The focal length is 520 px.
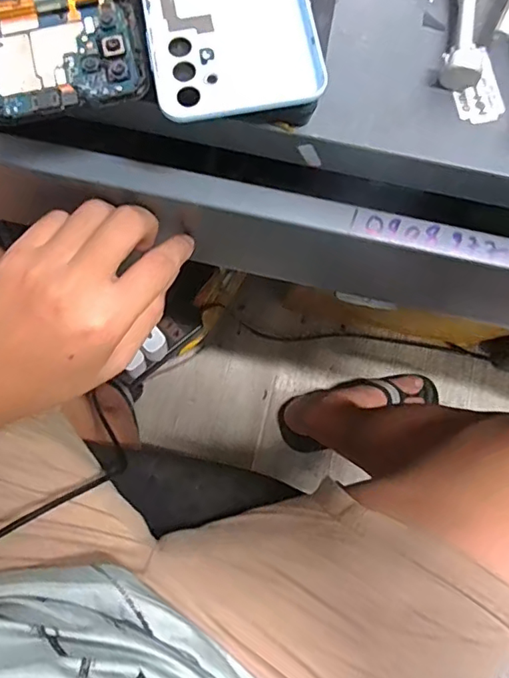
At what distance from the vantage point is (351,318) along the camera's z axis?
0.98 metres

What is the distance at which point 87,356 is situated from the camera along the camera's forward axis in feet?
0.95

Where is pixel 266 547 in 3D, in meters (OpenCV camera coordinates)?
(0.008, 0.176, 0.476)

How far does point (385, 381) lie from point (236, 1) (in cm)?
80.3

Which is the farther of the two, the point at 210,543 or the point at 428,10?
the point at 210,543

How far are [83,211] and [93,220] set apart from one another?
0.036 ft

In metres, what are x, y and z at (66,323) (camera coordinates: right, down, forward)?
(-0.100, -0.009, 0.272)

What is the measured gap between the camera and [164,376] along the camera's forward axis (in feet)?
3.10

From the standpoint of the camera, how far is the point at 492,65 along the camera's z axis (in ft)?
0.85

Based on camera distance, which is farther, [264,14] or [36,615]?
[36,615]

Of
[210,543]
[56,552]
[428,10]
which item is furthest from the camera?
[210,543]

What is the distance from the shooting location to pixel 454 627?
0.43 m

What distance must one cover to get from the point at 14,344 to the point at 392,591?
1.103 ft

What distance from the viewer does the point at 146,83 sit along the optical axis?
0.734ft

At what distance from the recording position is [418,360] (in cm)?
99.4

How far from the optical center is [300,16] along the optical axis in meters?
0.23

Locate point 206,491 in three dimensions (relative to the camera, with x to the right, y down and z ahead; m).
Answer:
(-0.052, 0.154, 0.558)

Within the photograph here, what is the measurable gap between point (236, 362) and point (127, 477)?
1.513ft

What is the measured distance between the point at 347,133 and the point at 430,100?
0.148ft

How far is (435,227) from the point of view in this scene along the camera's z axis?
0.949ft

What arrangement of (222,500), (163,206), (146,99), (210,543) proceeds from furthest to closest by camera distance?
(163,206) → (222,500) → (210,543) → (146,99)

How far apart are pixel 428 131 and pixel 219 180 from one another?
11.4cm

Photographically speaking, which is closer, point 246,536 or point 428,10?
point 428,10
